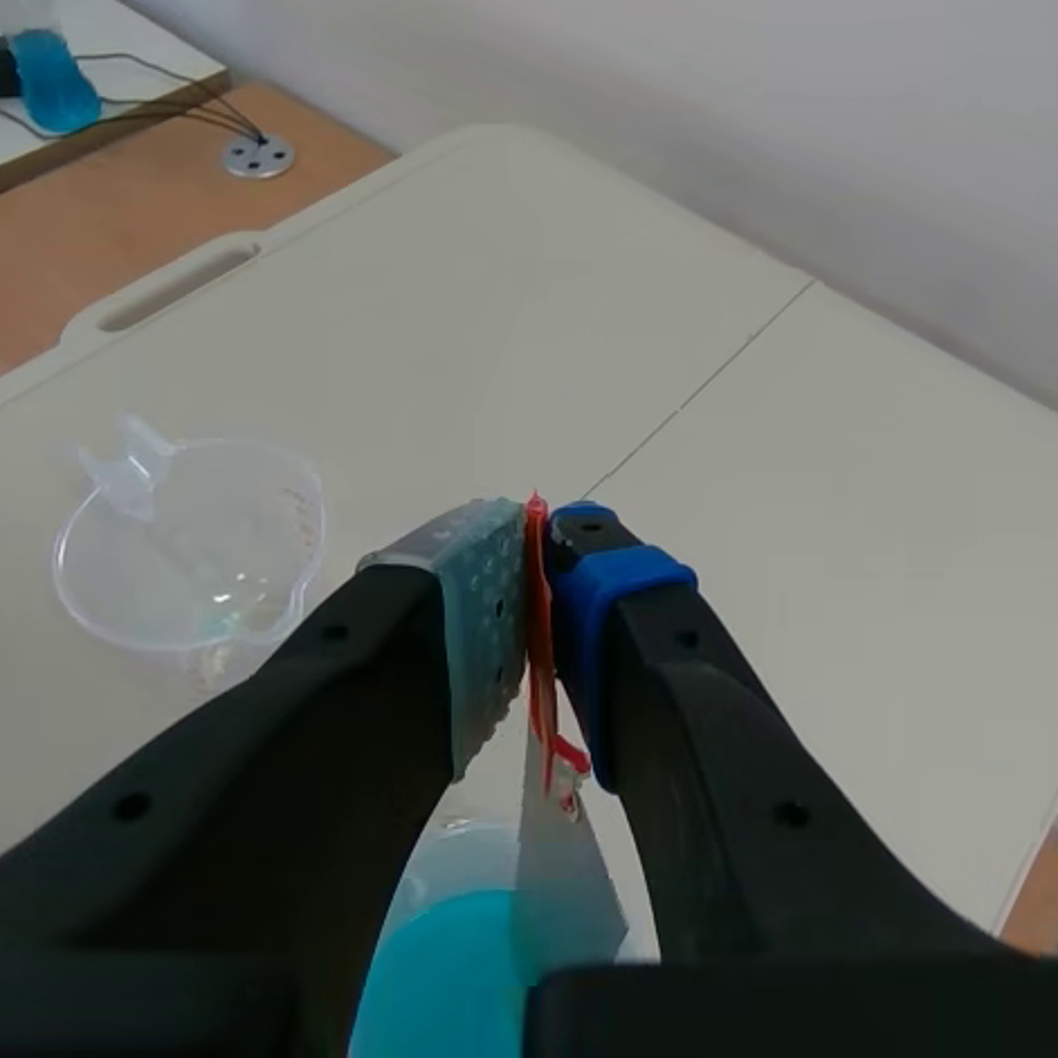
> What's the blue solution @ column 61, row 102's width? Give it in cm. A rough figure will do. Number only.
6
